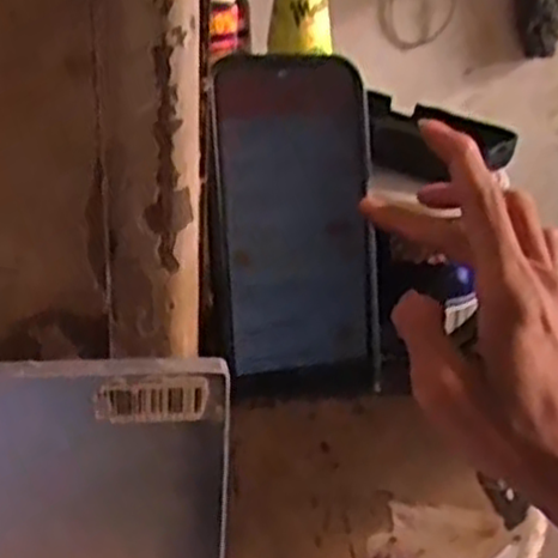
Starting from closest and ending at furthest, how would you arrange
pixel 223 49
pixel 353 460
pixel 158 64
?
pixel 158 64, pixel 353 460, pixel 223 49

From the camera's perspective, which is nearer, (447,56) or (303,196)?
(303,196)

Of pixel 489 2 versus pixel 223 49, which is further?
pixel 489 2

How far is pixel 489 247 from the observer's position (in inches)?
14.65

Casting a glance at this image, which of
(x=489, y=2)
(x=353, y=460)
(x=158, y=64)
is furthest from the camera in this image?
(x=489, y=2)

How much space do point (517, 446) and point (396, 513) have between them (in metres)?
0.090

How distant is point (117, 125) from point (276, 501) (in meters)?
0.192

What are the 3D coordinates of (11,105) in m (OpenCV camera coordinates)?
(-0.092, -0.060, 0.312)

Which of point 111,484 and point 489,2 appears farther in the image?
point 489,2

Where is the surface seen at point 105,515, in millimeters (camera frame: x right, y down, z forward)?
(-82, 112, 420)

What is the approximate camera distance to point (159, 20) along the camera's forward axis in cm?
31.3

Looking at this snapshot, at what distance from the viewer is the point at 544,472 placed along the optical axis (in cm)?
36.3

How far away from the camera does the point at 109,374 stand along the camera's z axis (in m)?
0.316

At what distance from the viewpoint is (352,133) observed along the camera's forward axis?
45.1cm

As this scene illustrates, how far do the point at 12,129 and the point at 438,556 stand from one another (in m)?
0.286

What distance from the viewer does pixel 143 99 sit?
32.2 centimetres

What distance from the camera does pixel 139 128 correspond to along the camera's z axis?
32.5 cm

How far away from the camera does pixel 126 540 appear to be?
41.5 centimetres

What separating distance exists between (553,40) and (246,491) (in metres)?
1.782

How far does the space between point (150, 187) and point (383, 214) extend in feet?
0.452

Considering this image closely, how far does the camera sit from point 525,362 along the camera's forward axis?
360 mm

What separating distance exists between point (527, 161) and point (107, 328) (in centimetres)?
198.2

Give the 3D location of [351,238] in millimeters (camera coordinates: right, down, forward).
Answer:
(36, -20, 454)
